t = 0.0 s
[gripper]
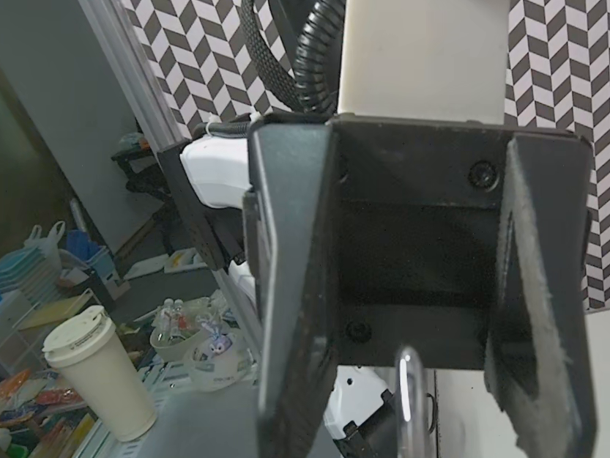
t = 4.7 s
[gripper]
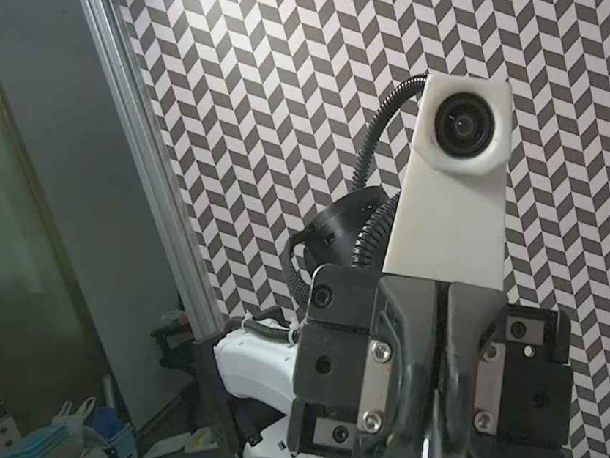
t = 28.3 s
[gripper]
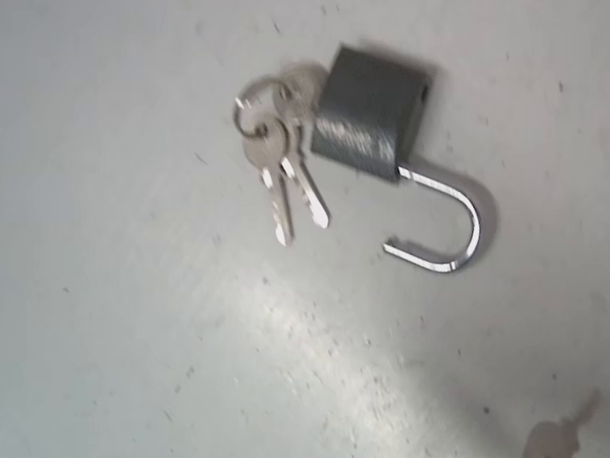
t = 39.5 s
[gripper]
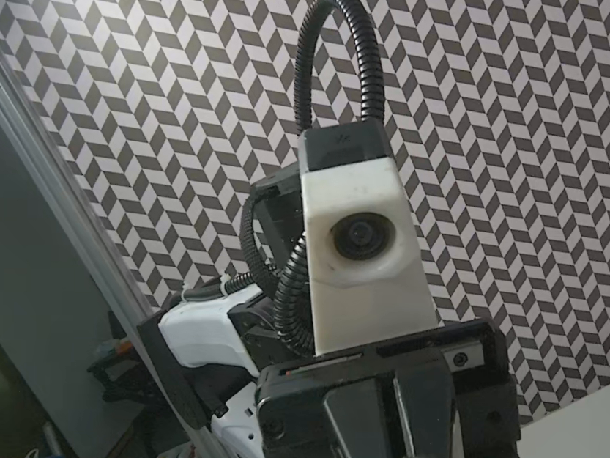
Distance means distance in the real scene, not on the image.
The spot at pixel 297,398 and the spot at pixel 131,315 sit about 0.639 meters from each other.
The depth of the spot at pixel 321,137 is 0.168 meters.
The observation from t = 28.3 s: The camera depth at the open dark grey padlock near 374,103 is 0.140 meters.
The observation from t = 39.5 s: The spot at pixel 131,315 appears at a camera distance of 0.764 meters.
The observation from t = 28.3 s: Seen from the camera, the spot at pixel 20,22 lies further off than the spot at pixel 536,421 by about 0.092 meters.
